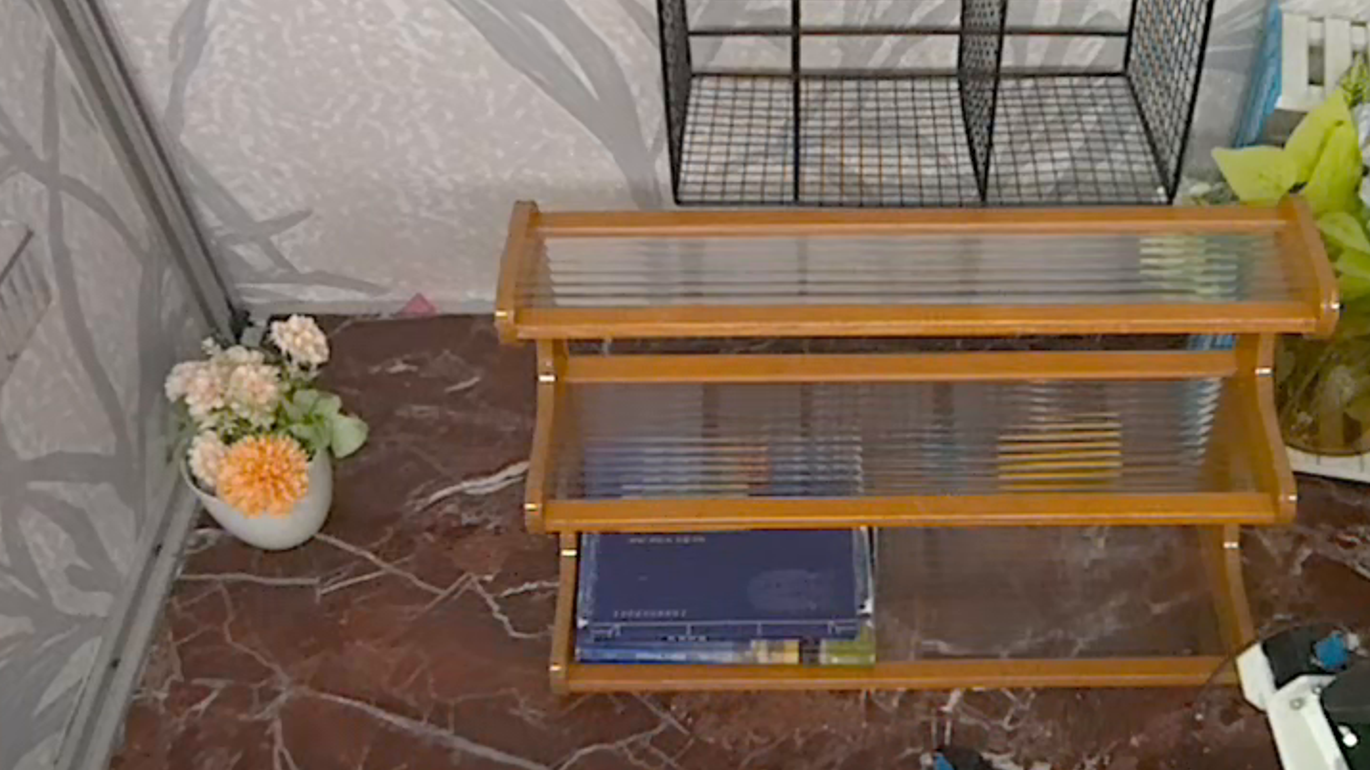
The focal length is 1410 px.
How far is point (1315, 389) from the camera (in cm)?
112.3
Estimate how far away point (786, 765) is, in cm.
96.2
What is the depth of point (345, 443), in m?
1.036
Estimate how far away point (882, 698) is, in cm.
99.7
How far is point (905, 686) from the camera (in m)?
0.997
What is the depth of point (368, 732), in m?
0.978
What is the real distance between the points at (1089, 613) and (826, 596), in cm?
19.9
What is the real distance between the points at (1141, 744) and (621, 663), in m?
0.366
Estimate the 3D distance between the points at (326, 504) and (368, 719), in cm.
18.1
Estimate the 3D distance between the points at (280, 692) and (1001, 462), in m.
0.559
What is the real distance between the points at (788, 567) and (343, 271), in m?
0.521
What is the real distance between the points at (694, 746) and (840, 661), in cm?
11.6
